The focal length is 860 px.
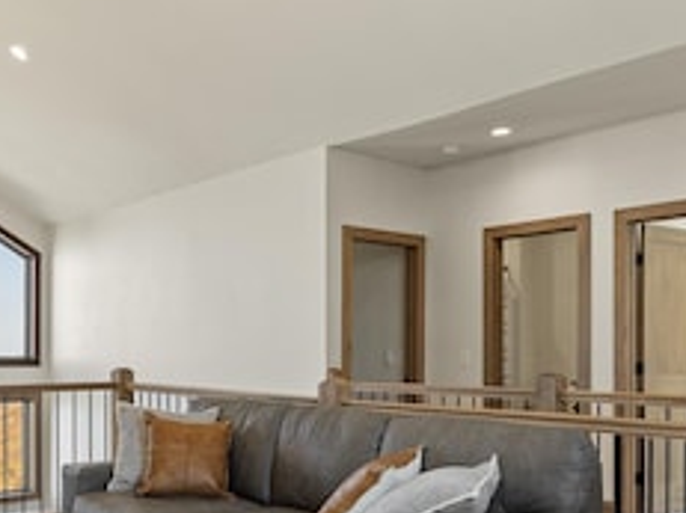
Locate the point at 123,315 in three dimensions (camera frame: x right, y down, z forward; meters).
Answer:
(-2.07, 0.57, 7.82)

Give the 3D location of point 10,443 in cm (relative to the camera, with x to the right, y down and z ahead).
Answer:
(-346, 194, 841)

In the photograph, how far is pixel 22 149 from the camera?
762 centimetres

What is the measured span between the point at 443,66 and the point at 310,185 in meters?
1.45

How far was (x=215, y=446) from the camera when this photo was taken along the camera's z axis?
4.16 metres

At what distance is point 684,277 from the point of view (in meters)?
6.30

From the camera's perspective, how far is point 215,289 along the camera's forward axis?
682 cm

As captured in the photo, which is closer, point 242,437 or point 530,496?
point 530,496

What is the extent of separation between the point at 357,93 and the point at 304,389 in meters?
2.01

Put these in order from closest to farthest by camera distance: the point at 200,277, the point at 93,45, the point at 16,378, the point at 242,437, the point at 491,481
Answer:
the point at 491,481 → the point at 242,437 → the point at 93,45 → the point at 200,277 → the point at 16,378

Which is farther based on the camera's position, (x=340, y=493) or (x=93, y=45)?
(x=93, y=45)

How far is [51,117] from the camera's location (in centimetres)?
691

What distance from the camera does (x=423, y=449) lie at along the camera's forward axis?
11.0ft

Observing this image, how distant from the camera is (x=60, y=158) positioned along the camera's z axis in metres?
7.51

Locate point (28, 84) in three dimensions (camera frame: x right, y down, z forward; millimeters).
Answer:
(-2437, -1290, 6592)

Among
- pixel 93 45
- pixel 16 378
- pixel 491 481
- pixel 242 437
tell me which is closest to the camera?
pixel 491 481

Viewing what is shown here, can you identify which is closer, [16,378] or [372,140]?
[372,140]

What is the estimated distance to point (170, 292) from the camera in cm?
729

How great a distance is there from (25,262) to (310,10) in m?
5.33

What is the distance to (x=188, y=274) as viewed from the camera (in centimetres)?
711

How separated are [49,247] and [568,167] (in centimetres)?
553

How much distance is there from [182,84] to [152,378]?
2.78m

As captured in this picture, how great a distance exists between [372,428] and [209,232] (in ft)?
11.6
